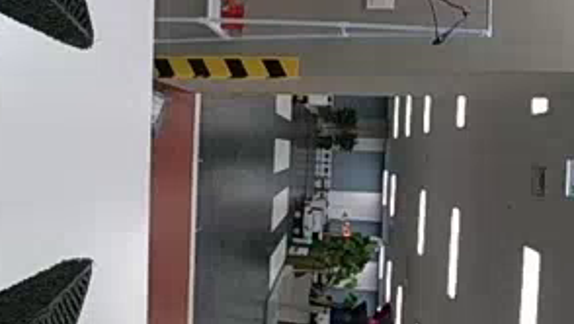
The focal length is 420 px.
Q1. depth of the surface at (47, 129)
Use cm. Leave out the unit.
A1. 29.2

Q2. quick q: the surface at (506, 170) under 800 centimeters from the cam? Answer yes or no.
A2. Yes.

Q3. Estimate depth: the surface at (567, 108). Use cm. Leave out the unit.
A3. 328.2

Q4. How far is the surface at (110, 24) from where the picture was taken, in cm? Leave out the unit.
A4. 36.6

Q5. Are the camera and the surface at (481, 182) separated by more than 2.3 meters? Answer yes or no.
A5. Yes.

